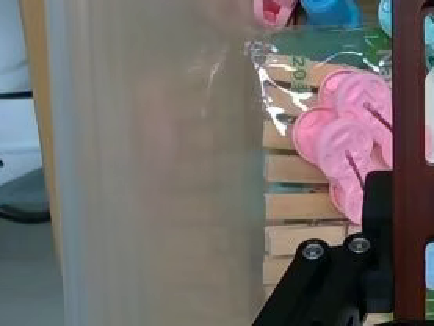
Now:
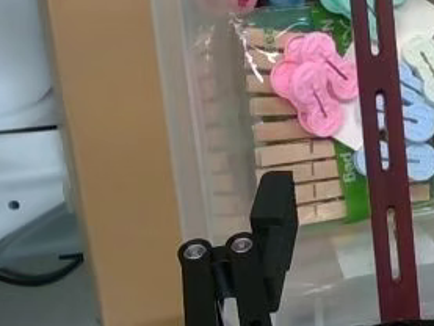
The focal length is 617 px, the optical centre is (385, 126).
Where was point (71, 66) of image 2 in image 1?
[47, 58]
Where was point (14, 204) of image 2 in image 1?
out of view
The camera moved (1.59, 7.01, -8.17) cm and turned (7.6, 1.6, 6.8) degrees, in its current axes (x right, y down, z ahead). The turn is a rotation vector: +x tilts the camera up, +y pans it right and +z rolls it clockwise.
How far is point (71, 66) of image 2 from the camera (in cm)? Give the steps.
Same point in image 1: (47, 58)
Lens distortion: small
With the camera's turn undone = (47, 58) rotated by (-7.6, -1.6, -6.8) degrees = (24, 182)
Disparity in y = 182 - 66 = 116 px
Pixels from centre = 182 - 126 = 56 px
Depth = (focal length * move down - pixels from centre * move ahead) / disparity = (617 * 7.01 - 56 * (-8.17)) / 116 = (4325.17 - (-457.52)) / 116 = 4782.69 / 116 = 41.2 cm
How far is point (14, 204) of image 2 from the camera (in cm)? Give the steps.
Same point in image 1: out of view, so can't triangulate
Depth ~ 64.0 cm
